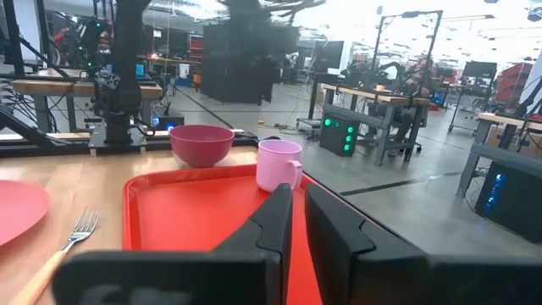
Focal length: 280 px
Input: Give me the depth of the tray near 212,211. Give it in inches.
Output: It's about 18.3 in away.
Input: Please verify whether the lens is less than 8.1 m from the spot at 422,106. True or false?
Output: true
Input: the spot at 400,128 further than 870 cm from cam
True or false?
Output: false
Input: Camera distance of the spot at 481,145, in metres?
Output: Looks like 2.722 m.
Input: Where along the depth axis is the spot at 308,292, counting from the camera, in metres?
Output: 0.313 m from the camera.
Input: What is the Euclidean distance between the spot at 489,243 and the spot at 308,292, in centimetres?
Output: Looks like 248.7 cm.
